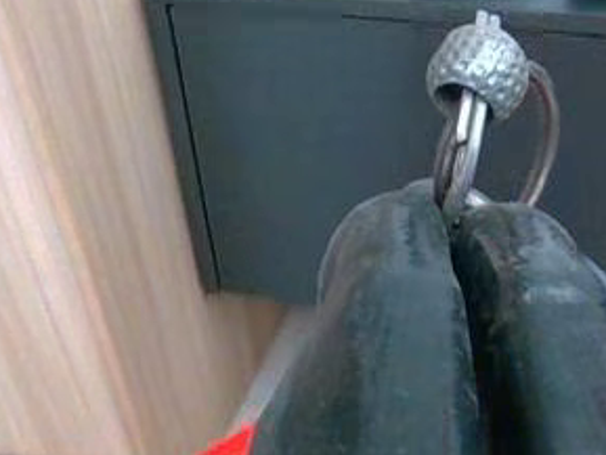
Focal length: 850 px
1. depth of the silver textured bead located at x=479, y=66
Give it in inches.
3.8
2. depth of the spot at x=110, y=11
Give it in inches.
28.4
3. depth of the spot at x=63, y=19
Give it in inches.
26.2
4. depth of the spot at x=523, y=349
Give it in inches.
2.4
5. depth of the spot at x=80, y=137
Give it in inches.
27.6
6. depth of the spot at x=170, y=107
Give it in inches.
32.1
